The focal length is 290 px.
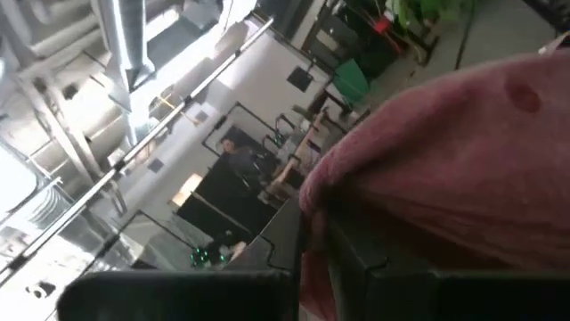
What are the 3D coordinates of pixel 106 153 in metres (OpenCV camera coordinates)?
(-2.413, -0.129, 3.829)

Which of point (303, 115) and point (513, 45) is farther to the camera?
point (303, 115)

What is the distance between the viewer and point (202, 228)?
344.5 centimetres

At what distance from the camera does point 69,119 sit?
3.010 meters

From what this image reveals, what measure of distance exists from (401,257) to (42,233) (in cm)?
392.4

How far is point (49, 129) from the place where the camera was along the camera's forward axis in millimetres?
2965

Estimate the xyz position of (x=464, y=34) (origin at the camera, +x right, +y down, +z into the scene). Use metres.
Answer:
(2.171, -1.577, 3.489)

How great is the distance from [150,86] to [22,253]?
2.104m

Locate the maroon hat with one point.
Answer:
(463, 178)

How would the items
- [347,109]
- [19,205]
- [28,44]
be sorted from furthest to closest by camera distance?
1. [347,109]
2. [19,205]
3. [28,44]

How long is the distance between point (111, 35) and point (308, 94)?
2.660 meters

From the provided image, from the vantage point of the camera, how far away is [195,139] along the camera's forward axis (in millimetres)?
3953

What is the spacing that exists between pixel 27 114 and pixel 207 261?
2.181 metres

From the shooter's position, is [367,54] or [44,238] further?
[367,54]

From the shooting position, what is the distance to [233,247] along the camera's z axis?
2.818 m

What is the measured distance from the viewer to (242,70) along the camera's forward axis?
171.69 inches

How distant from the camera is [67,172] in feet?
11.385

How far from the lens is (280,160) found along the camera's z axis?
3761 mm
